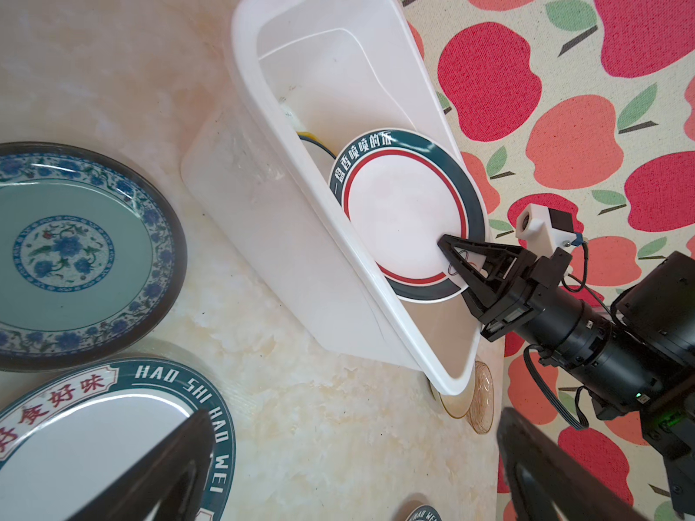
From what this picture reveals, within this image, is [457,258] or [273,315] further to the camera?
[273,315]

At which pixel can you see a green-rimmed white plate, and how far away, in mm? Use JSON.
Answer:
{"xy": [405, 216], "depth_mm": 318}

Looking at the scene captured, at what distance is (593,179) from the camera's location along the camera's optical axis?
1.754 ft

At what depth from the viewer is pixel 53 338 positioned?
21.3 cm

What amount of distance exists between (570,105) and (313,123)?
1.353 feet

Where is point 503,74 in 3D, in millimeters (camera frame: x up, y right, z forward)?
(273, 245, 445)

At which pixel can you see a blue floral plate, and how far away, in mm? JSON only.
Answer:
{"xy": [52, 252], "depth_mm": 220}

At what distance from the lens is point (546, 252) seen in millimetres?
303

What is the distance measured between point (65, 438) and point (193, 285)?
0.429 ft

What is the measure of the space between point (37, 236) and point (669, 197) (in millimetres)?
878

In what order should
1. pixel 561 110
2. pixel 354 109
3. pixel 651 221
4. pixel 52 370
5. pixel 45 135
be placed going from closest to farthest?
1. pixel 52 370
2. pixel 45 135
3. pixel 354 109
4. pixel 561 110
5. pixel 651 221

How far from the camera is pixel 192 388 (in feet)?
0.865

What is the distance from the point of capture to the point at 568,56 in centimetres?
40.4

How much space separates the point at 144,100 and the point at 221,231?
13.2 centimetres

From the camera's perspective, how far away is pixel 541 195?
59.5cm

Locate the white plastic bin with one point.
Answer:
(288, 252)

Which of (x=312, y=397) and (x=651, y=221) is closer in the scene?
(x=312, y=397)

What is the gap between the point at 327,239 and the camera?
0.687ft

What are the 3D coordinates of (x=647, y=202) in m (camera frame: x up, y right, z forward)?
(0.105, 0.574, 0.540)

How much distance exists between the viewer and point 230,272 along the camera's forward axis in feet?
1.034
